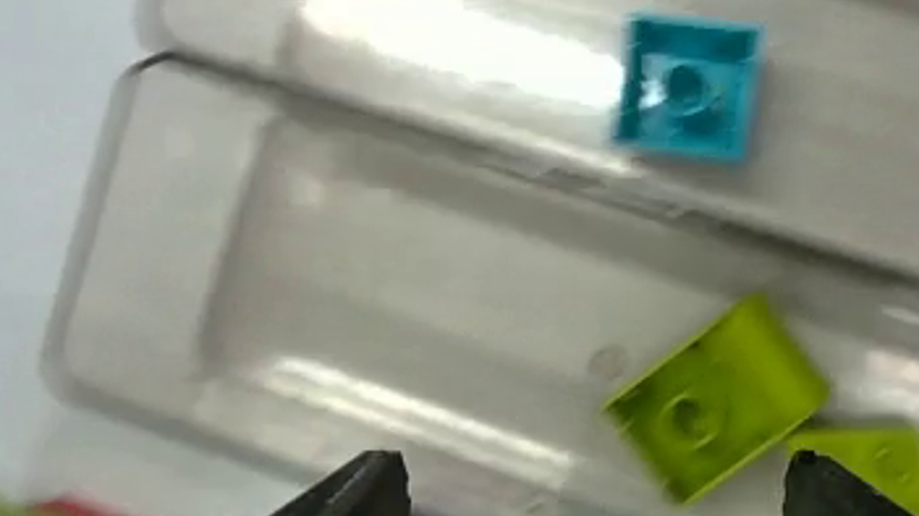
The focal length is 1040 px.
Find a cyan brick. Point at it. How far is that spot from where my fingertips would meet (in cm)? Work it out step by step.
Where the fingertips would meet: pixel (590, 475), depth ≈ 14.9 cm
Cyan brick: pixel (687, 87), depth ≈ 24.3 cm
Forward = object depth − fingertip depth = 24.3 − 14.9 = 9.4 cm
Right of the fingertips ≈ 2.3 cm
Down from the fingertips ≈ -7.8 cm
Total distance = √(forward² + right² + down²) = √(9.4² + 2.3² + (-7.8)²) = 12.4 cm
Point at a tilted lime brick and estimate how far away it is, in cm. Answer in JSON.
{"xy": [713, 396], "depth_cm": 24.6}
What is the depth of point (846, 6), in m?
0.261
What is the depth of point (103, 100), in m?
0.290
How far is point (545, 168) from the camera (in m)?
0.272
